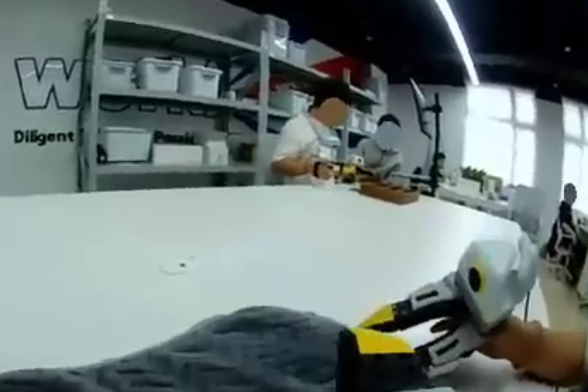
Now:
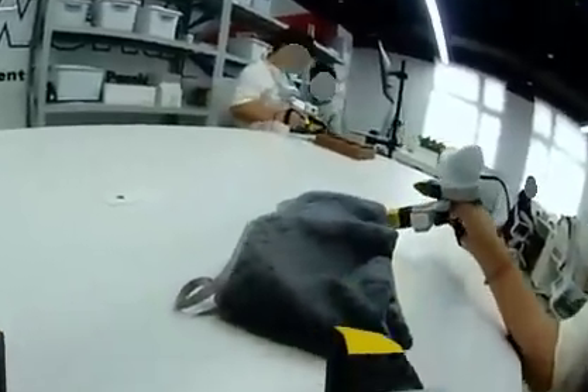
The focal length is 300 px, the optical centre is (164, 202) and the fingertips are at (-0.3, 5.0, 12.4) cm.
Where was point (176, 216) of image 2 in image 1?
[231, 282]
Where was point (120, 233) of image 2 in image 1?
[179, 300]
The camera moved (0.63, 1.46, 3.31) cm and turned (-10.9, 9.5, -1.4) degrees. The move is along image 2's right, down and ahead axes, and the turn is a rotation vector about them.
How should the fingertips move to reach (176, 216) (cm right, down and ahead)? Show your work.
Same point in image 1: (231, 282)
Lens distortion: small
With the camera's turn undone = (231, 282) rotated by (10.9, -9.5, 1.4) degrees = (178, 223)
Shift in y = 223 − 216 = 7 px, too small to triangulate
Depth ≈ 38.9 cm
Right of the camera = (x − centre x) × depth ÷ focal length = (176 − 164) × 38.9 ÷ 300 = 1.6 cm
Down from the camera = (y − centre y) × depth ÷ focal length = (216 − 202) × 38.9 ÷ 300 = 1.8 cm
From the fingertips = (right, down, depth) − fingertips = (1.6, 1.8, 38.9) − (-0.3, 5.0, 12.4) = (1.9, -3.2, 26.5) cm
Between the fingers? no
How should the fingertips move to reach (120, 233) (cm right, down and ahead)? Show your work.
Same point in image 1: (179, 300)
Lens distortion: small
With the camera's turn undone = (179, 300) rotated by (10.9, -9.5, 1.4) degrees = (128, 240)
Shift in x = 128 − 120 = 8 px, too small to triangulate
Depth ≈ 33.0 cm
Right of the camera = (x − centre x) × depth ÷ focal length = (120 − 164) × 33.0 ÷ 300 = -4.8 cm
Down from the camera = (y − centre y) × depth ÷ focal length = (233 − 202) × 33.0 ÷ 300 = 3.4 cm
From the fingertips = (right, down, depth) − fingertips = (-4.8, 3.4, 33.0) − (-0.3, 5.0, 12.4) = (-4.5, -1.6, 20.6) cm
Between the fingers? no
